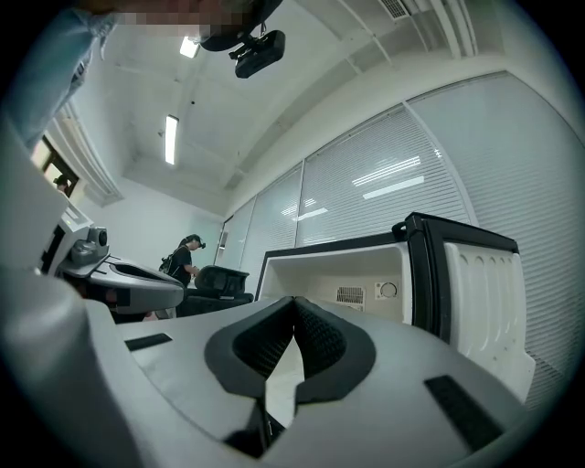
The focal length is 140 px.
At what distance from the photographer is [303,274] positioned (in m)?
0.509

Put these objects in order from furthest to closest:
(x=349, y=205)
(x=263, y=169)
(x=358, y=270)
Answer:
1. (x=263, y=169)
2. (x=349, y=205)
3. (x=358, y=270)

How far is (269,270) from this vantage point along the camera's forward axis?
43.1 cm

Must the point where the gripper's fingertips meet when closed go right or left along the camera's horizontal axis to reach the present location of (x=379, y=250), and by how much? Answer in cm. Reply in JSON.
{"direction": "right", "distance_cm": 15.6}

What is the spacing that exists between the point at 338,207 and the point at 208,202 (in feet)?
11.553

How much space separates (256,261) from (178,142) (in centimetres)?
291.4

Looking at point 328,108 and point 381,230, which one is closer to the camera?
point 381,230

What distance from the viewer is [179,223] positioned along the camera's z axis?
2754mm

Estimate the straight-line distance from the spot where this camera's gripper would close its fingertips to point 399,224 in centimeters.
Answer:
18.8

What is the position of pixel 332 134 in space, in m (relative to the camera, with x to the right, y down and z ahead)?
(0.358, -0.909, 1.101)

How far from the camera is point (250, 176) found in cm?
260.7

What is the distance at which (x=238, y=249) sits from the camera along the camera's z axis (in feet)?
6.686

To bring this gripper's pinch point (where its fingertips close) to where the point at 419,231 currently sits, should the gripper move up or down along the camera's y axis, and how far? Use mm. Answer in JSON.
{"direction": "up", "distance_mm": 55}

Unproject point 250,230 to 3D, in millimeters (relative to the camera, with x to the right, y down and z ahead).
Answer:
(-585, -28, 1851)

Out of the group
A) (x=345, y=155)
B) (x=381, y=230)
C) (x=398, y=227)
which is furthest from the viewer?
(x=345, y=155)

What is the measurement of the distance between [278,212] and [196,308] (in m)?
1.104

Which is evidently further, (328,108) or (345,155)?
(328,108)

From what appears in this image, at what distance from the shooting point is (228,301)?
721mm

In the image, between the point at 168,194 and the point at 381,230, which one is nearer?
the point at 381,230

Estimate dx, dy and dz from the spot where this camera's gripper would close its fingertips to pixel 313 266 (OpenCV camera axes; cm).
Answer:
(6.7, 5.0, 30.9)

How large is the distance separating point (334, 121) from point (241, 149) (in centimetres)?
184.2

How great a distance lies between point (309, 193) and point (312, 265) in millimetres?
864

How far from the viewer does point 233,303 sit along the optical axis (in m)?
0.744

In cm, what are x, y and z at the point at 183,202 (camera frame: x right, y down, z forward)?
(-271.5, -75.0, 284.4)

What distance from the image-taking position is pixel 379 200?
0.674 m

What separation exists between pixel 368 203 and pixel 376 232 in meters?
0.181

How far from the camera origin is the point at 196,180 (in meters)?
3.040
